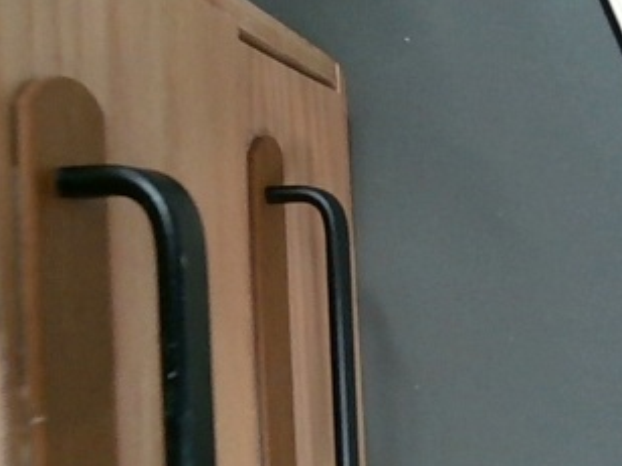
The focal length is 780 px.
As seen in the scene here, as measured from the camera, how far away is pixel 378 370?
1.441 feet

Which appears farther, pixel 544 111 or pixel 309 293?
pixel 544 111

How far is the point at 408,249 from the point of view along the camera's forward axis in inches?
16.99

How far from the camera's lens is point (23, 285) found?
0.17 metres

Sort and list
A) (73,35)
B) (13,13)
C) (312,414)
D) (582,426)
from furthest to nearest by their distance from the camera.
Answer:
(582,426) > (312,414) > (73,35) > (13,13)

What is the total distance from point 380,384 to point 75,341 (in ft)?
0.90

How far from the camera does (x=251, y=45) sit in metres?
0.32

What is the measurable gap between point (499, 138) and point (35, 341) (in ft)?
0.97

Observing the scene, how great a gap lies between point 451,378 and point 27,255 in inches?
11.65

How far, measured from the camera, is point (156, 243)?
0.602ft

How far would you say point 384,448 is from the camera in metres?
0.44

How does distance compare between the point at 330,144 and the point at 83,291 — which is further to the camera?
the point at 330,144

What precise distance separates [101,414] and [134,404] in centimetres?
1.3

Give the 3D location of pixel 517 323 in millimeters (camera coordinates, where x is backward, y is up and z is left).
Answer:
(-411, -49, -112)

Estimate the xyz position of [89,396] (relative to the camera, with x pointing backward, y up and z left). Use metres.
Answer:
(-0.190, -0.039, 0.052)

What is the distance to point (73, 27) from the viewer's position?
0.652ft

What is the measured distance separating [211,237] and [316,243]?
0.358ft

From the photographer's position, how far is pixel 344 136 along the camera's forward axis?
16.86 inches

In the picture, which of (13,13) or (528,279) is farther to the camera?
(528,279)

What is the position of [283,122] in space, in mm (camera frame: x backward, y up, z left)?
(-339, 48, 11)

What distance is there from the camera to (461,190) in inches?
16.54

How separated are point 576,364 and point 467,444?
0.07m

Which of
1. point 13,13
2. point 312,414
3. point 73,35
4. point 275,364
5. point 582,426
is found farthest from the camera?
point 582,426
